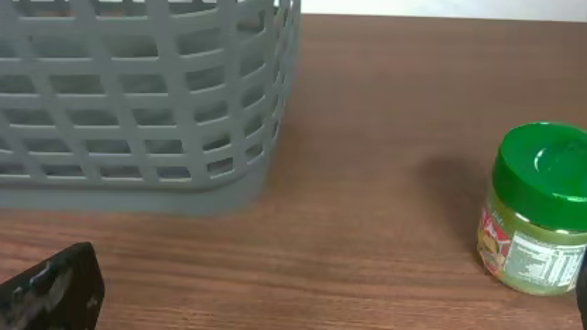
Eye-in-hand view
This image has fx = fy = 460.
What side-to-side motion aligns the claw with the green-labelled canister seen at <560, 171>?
right by 11.1 centimetres
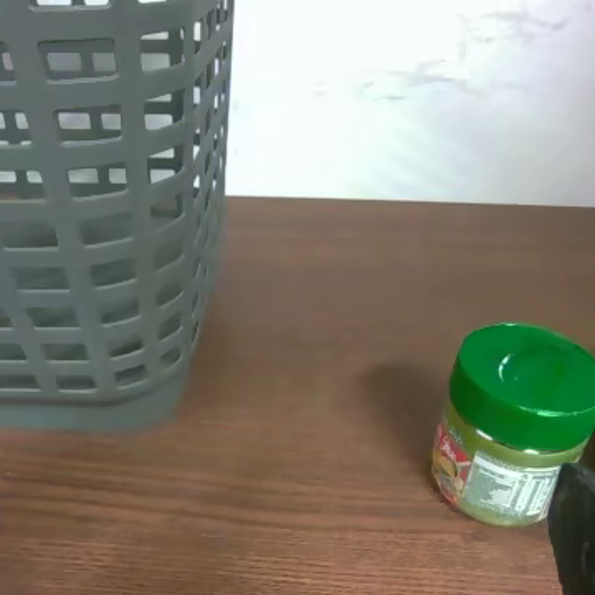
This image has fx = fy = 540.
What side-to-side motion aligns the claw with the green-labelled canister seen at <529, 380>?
right by 11.1 centimetres
